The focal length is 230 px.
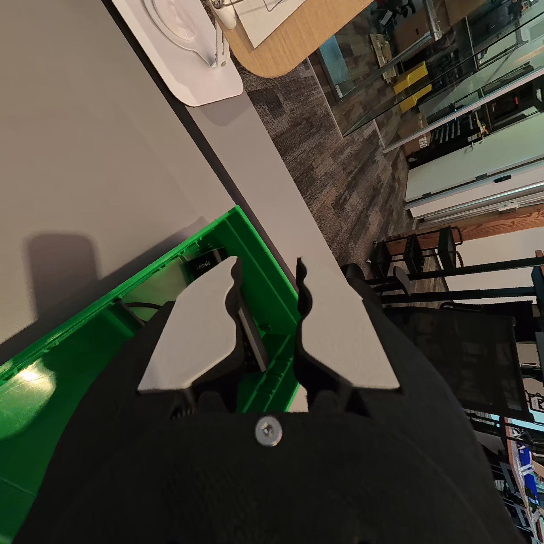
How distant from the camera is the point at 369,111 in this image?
314.1 centimetres

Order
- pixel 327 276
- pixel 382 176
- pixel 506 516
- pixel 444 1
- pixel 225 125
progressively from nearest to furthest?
pixel 506 516, pixel 327 276, pixel 225 125, pixel 382 176, pixel 444 1

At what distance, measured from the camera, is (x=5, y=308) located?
19.2 cm

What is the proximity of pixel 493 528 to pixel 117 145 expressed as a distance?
0.371 metres

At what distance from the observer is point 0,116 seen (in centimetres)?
20.5

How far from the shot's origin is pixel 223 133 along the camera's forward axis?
379mm

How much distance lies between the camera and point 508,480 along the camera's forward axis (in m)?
2.796

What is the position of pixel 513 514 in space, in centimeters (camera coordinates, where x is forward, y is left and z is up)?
(362.9, -383.6, -386.4)

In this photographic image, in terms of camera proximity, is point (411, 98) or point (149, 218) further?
point (411, 98)

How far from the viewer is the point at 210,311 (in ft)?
0.291

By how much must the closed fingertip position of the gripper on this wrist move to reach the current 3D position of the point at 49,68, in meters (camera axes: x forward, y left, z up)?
(0.088, 0.226, 0.201)

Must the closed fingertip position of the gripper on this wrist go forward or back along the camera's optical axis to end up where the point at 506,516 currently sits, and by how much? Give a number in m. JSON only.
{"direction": "back", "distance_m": 0.103}

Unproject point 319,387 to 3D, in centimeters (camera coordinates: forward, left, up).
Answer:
(7.1, -1.5, -3.6)

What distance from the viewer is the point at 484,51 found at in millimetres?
3766

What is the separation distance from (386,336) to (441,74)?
6.072m

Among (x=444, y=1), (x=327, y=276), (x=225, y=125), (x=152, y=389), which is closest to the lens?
(x=152, y=389)

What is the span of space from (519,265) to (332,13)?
1.707 meters

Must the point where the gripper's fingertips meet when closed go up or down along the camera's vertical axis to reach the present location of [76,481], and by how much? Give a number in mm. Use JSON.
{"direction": "down", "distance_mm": 49}

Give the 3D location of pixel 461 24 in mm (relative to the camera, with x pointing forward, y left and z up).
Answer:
(3691, -3072, 4007)

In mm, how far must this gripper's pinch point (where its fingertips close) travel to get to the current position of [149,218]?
211

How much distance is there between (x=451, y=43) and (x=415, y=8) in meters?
0.851

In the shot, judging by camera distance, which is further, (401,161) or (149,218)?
(401,161)

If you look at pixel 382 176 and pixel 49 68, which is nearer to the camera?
pixel 49 68

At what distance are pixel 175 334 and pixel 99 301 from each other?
11.2cm

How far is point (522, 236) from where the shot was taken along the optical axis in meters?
3.564

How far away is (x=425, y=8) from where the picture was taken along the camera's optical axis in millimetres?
1787

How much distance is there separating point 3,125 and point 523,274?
575.0 cm
